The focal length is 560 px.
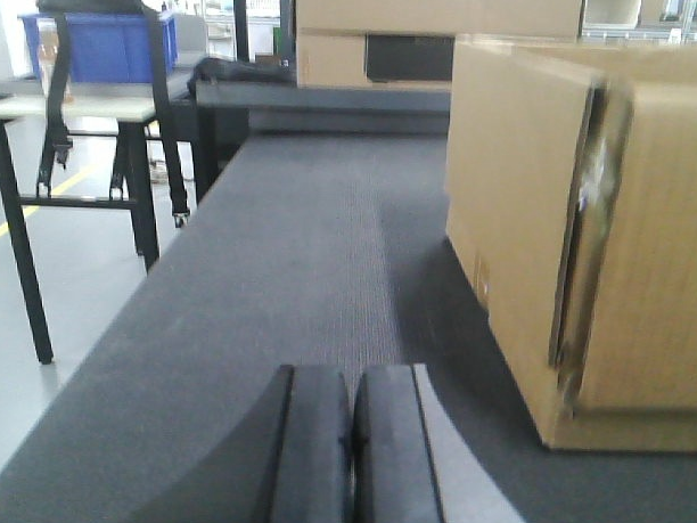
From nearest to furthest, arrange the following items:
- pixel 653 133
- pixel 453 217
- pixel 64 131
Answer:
pixel 653 133, pixel 453 217, pixel 64 131

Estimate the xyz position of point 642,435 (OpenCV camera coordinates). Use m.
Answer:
(0.157, 0.093, 0.310)

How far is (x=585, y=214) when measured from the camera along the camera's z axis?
25.1cm

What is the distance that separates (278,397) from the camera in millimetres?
94

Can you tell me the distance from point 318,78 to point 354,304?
640mm

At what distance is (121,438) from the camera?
32.4cm

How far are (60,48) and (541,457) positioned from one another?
149.0 cm

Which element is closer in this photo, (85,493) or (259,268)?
(85,493)

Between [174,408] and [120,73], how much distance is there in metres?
1.408

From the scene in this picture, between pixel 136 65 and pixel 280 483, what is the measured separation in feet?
5.382

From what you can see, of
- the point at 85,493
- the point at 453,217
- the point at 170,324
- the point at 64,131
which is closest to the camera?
the point at 85,493

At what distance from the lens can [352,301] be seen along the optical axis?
46.5 cm

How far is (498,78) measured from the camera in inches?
14.39

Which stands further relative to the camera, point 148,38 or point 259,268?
point 148,38

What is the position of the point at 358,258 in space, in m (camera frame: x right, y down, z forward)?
(0.009, -0.003, 0.541)

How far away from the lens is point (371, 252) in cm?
55.2

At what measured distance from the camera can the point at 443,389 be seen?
36.4cm

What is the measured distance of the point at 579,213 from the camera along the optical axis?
255 millimetres

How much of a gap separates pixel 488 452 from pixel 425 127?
78.2 centimetres

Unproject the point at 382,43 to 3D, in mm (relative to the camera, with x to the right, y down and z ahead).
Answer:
(58, -377, 966)

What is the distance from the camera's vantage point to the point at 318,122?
101.4cm

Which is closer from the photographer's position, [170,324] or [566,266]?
[566,266]
